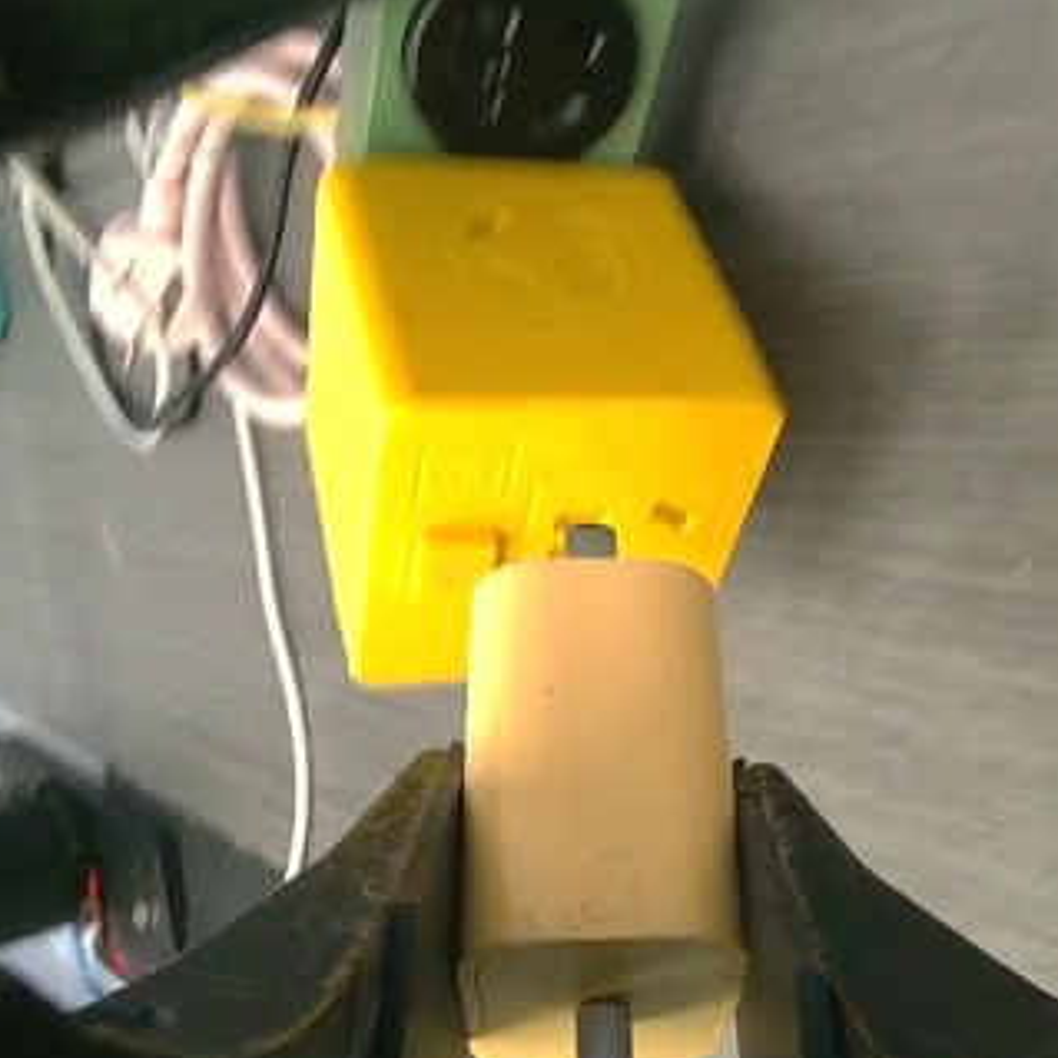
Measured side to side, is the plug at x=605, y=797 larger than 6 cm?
No

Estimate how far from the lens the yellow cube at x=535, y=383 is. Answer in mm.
170 mm

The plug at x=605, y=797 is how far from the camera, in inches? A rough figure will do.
5 in

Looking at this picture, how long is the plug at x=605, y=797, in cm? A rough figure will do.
4 cm

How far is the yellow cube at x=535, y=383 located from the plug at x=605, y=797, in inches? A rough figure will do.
3 in

